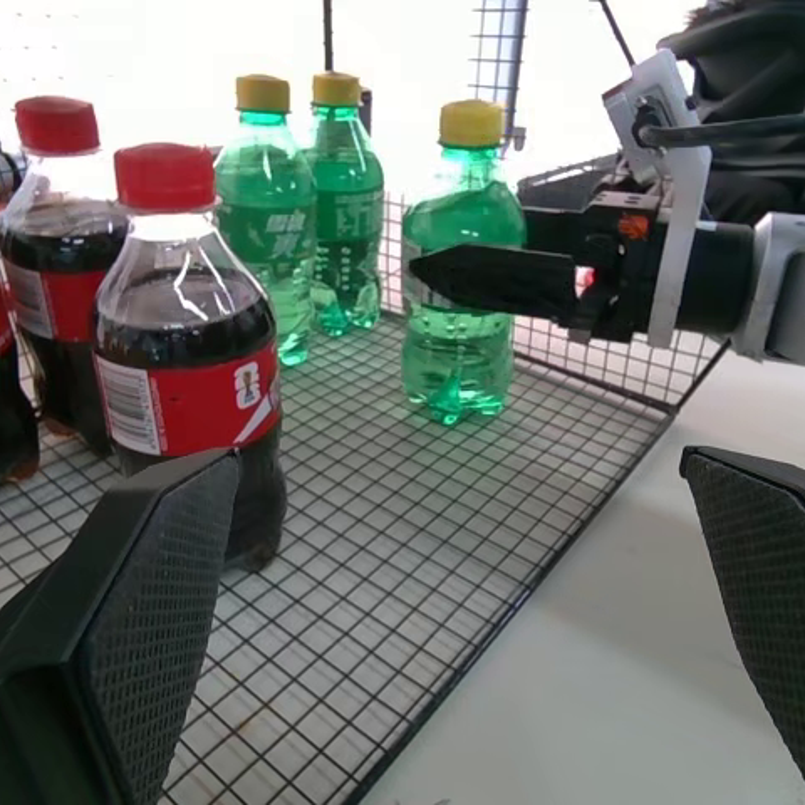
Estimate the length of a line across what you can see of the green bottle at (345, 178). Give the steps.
Physical span ≈ 15.3 cm
Opposite edges: (342, 74), (351, 325)
Span in the image = √((351 - 342)² + (325 - 74)²) = 251 px
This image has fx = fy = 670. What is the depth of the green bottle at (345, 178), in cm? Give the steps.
Depth = focal length × physical span / span in the image = 670 × 15.3 / 251 = 40.8 cm
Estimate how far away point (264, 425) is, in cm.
23.1
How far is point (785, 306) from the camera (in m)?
0.249
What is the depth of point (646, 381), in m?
0.403
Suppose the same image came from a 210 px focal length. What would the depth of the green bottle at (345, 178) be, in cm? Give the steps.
Depth = focal length × physical span / span in the image = 210 × 15.3 / 251 = 12.8 cm
